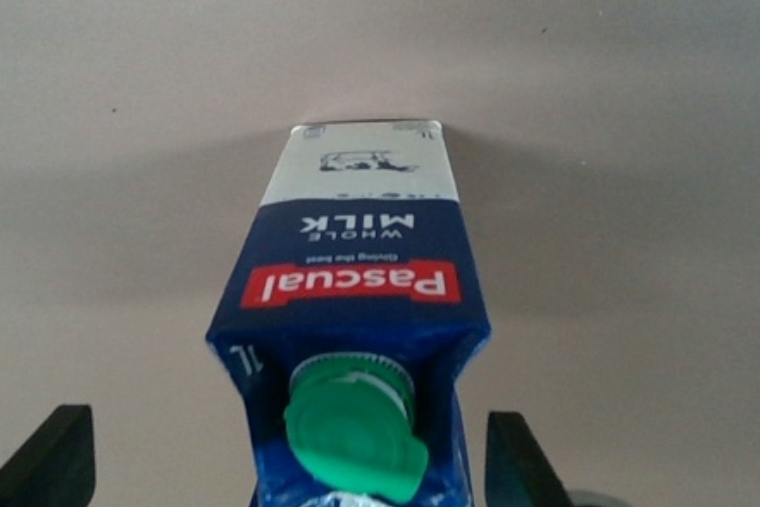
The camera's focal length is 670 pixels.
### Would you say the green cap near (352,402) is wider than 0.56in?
Yes.

